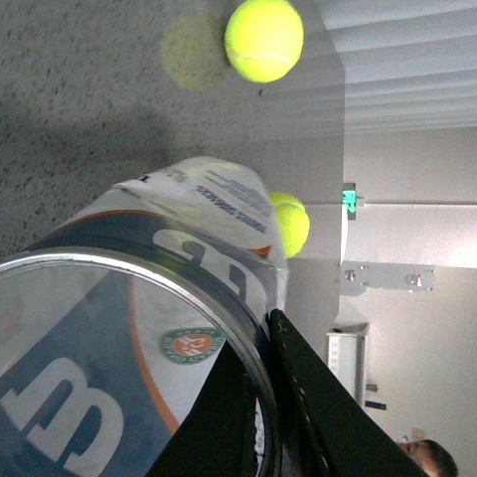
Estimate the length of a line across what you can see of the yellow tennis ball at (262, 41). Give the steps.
Real span ≈ 6.6 cm
Endpoints: (225, 41), (303, 41)
Span in the image = 303 − 225 = 78 px
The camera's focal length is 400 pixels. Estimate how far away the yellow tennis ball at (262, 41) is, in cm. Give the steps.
Depth = focal length × real span ÷ span in the image = 400 × 6.6 ÷ 78 = 33.8 cm
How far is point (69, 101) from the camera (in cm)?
18.7
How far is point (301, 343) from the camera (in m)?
0.086
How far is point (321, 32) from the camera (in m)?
0.738
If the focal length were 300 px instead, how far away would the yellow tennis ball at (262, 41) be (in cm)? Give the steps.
Depth = focal length × real span ÷ span in the image = 300 × 6.6 ÷ 78 = 25.4 cm
